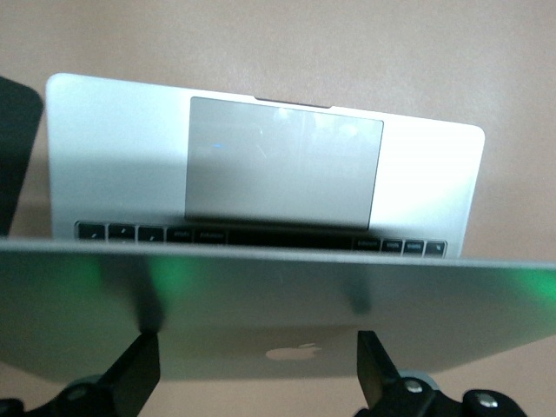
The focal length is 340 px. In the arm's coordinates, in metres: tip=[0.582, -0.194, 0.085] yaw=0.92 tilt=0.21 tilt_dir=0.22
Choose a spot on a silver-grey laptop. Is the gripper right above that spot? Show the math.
Silver-grey laptop: at (155, 162)
Spot straight below the gripper: (259, 336)
Error right in the picture ≈ -0.058 m
Error up in the picture ≈ 0.081 m
Picture right, in the arm's axes = (cos(yaw), sin(yaw)) = (cos(0.92), sin(0.92)) = (0.606, 0.796)
Picture up, in the arm's axes = (-sin(yaw), cos(yaw)) = (-0.796, 0.606)
Move = error right × picture right + error up × picture up = -0.058 × (0.606, 0.796) + 0.081 × (-0.796, 0.606) = (-0.100, 0.003) m
Goal = tip + move = (0.582, -0.194) + (-0.100, 0.003) = (0.482, -0.191) m
Length of the move = √((-0.100)² + 0.003²) = 0.100 m
Lined up (within 0.02 m)? 0.100 ≥ 0.02, so no
